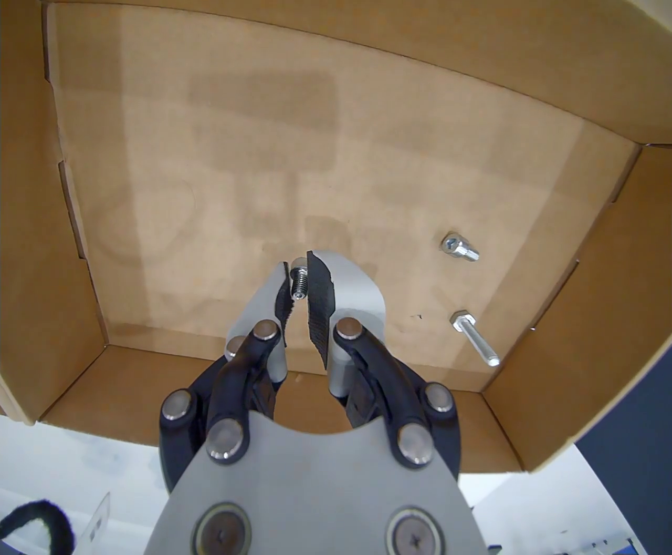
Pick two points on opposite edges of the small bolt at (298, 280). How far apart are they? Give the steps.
True span ≈ 2.2 cm
Endpoints: (298, 258), (299, 300)
Apparent span = √((299 − 298)² + (300 − 258)²) = 42 px
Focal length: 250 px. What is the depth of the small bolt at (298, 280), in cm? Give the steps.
Distance from the camera = focal length × true span ÷ apparent span = 250 × 2.2 ÷ 42 = 13.1 cm
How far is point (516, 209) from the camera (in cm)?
13.5
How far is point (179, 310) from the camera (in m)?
0.17
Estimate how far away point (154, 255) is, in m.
0.15
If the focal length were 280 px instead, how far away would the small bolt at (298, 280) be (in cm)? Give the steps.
Distance from the camera = focal length × true span ÷ apparent span = 280 × 2.2 ÷ 42 = 14.7 cm
